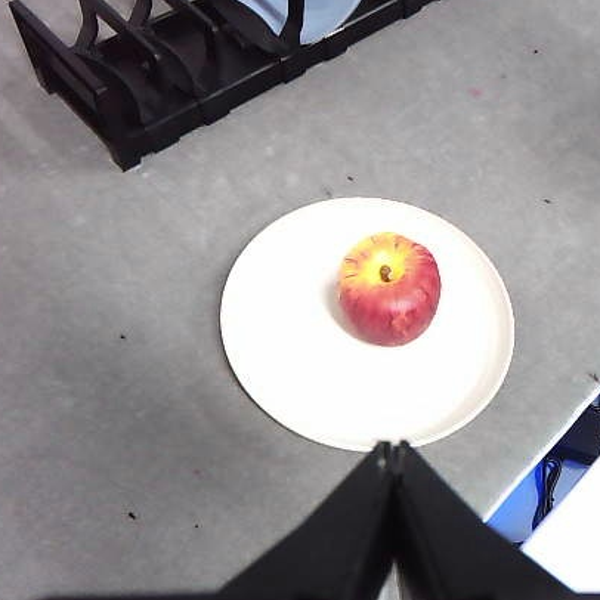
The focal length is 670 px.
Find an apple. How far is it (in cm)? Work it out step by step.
Position in the image: (389, 275)
Endpoints: (389, 232), (389, 345)
Apparent size = 345 − 232 = 113 px
Physical size ≈ 8.0 cm
Depth = focal length × physical size / apparent size = 670 × 8.0 / 113 = 47.4 cm
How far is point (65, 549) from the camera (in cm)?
38.8
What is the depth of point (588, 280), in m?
0.524
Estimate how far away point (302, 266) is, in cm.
49.2
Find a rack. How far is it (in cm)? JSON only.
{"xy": [136, 90], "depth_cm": 54.0}
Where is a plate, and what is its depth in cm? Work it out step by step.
Position in the image: (343, 392)
Endpoints: (220, 325), (513, 325)
Apparent size = 513 − 220 = 293 px
Physical size ≈ 20.5 cm
Depth = focal length × physical size / apparent size = 670 × 20.5 / 293 = 46.9 cm
